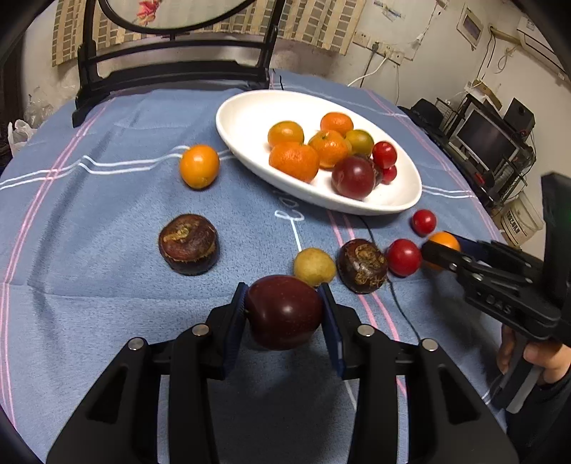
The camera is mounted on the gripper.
[request] Looking at the front of a transparency of this image, is the dark red plum on the left or right of the orange fruit @ 443,241?
a. left
b. right
[reply] a
[request] To grab the orange fruit @ 443,241 from the side while staying clear of the dark red plum, approach from its left or right side, camera's view?
a. left
b. right
[reply] b
[request] If this image were a map with north pointing up, which of the dark red plum or the orange fruit @ 443,241 would lie further north?
a. the dark red plum
b. the orange fruit
[reply] b
[request] Does a band rising from the image's bottom edge touch the dark red plum before it touches the orange fruit @ 443,241?
a. no
b. yes
[reply] b
[request] If this scene were split into depth-ordered layers for compositing, would the layer for the red tomato @ 403,257 sit below the layer for the dark red plum?
a. yes
b. no
[reply] a
